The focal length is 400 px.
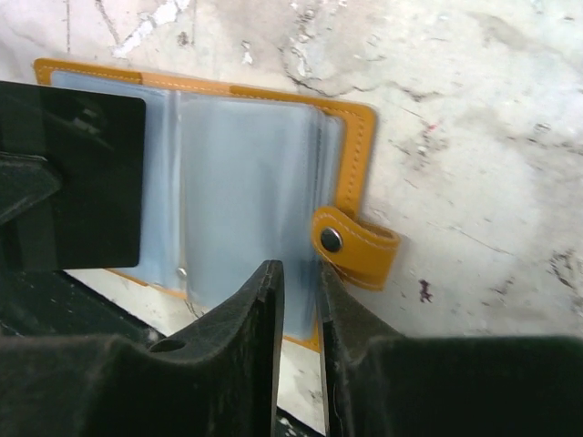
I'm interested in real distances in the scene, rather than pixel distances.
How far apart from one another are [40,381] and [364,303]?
13.7 cm

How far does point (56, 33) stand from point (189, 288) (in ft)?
0.444

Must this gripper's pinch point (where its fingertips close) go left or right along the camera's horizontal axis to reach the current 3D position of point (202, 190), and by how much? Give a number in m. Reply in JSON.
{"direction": "left", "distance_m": 0.040}

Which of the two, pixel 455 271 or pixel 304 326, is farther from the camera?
pixel 304 326

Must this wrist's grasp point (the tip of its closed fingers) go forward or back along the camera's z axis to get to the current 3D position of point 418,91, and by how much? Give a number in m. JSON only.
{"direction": "back", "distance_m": 0.020}

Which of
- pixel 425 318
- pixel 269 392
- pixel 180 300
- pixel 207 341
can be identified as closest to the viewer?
pixel 207 341

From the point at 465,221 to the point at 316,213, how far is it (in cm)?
5.2

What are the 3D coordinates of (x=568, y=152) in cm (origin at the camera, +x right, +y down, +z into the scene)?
(8.5, -2.0, 11.5)

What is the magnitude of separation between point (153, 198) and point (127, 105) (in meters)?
0.042

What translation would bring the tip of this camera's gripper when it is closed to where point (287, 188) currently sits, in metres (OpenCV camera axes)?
(-0.004, -0.031, 0.002)

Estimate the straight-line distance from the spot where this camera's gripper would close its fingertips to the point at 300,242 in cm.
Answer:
1.3

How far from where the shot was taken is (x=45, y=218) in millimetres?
167

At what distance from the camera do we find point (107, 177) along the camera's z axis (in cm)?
17.0

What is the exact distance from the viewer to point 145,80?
0.174 metres

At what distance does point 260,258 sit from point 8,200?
97mm

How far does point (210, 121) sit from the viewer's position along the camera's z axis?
0.516 ft

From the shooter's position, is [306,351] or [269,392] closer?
[269,392]

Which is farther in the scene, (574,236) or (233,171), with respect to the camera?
(233,171)

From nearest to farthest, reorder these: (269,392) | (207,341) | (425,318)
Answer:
1. (207,341)
2. (269,392)
3. (425,318)

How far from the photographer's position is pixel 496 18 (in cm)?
11.5

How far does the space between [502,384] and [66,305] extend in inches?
10.61

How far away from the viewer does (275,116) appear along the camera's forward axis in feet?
0.478

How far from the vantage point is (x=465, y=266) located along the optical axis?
138 millimetres

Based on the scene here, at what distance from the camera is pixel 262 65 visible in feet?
0.494

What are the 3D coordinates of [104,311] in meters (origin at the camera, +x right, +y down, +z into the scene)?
(-0.108, 0.054, 0.234)

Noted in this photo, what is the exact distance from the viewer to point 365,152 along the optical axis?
14.0 cm

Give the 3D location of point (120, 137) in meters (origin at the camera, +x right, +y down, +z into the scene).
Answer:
(-0.070, -0.033, 0.166)
